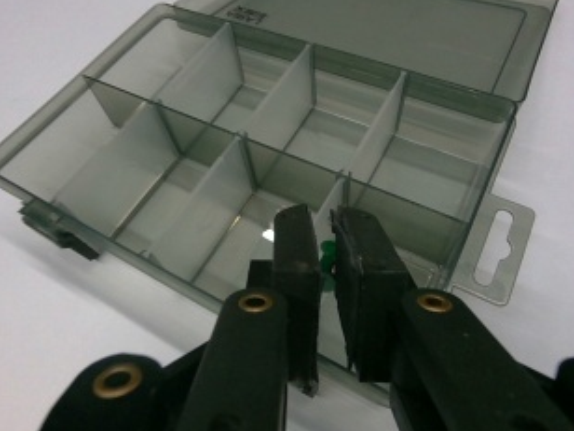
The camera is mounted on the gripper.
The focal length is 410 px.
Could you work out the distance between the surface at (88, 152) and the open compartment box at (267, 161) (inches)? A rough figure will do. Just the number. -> 4
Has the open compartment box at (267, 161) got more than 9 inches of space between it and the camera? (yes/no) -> No.
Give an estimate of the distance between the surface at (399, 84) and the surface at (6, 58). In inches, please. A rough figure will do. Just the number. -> 11
